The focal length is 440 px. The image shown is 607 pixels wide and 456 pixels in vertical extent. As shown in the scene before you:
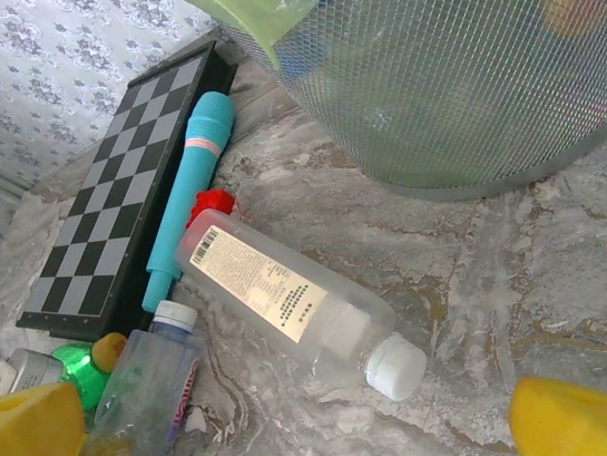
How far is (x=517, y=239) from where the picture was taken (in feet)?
0.839

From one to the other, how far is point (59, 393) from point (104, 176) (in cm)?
48.0

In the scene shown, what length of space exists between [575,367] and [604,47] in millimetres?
149

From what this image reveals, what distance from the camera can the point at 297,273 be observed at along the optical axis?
260mm

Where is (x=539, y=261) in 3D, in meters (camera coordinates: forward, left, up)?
(0.243, -0.131, -0.019)

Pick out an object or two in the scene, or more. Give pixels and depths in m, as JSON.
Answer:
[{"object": "white-capped bottle", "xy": [291, 299], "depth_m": 0.251}, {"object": "bin", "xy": [458, 91], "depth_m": 0.198}]

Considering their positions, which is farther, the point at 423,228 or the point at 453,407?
the point at 423,228

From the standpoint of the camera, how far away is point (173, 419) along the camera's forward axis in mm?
320

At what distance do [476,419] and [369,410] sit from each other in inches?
2.38

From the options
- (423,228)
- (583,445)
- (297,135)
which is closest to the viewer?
(583,445)

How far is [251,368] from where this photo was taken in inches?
12.48

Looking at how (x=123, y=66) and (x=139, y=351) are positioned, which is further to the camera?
(x=123, y=66)

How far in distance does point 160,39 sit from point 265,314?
448mm

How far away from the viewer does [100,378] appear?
0.360 metres

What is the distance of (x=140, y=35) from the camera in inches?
21.67

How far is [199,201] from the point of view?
41.5cm

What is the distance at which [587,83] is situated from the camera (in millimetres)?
212

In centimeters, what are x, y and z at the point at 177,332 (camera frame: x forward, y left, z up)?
(32.8, 9.6, -8.0)
